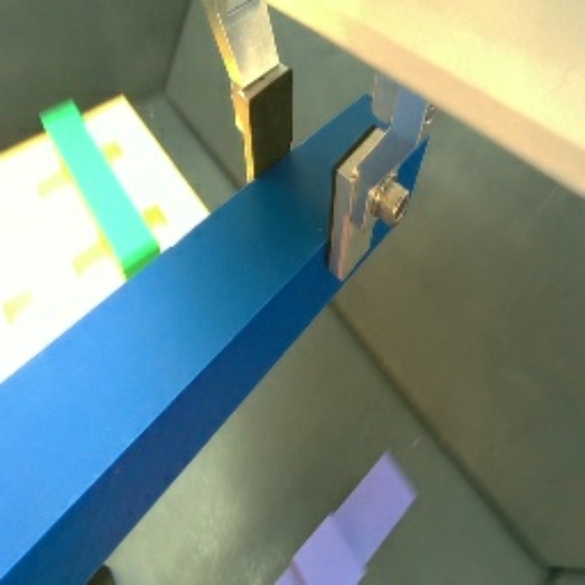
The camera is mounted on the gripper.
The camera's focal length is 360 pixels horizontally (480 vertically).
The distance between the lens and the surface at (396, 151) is 10.6 cm.
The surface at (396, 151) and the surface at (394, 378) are 28.2 cm apart.
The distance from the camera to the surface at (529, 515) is 29.9 cm.
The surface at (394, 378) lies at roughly 36.0 cm from the camera.
